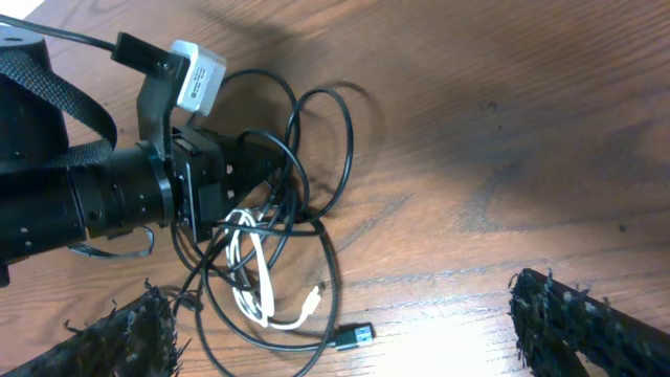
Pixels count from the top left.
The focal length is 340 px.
Distance from the point at (312, 238) to the point at (87, 17) in m? Use a full sentence.
distance from the point at (87, 17) to the point at (312, 238) is roughly 0.525 meters
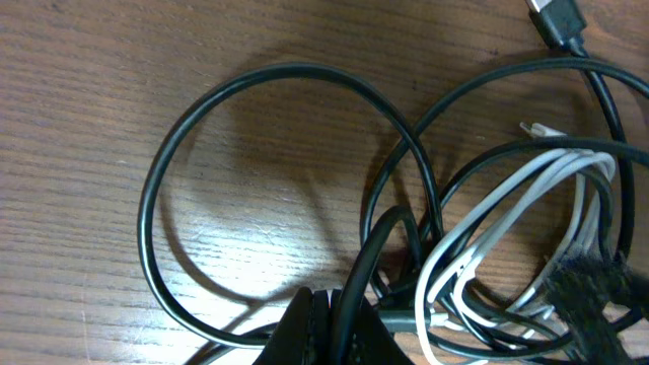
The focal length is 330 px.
Distance from the point at (306, 215) to the point at (124, 329) in m? Use a full sentence.
distance from the point at (124, 329) to the point at (306, 215) is roughly 0.088 meters
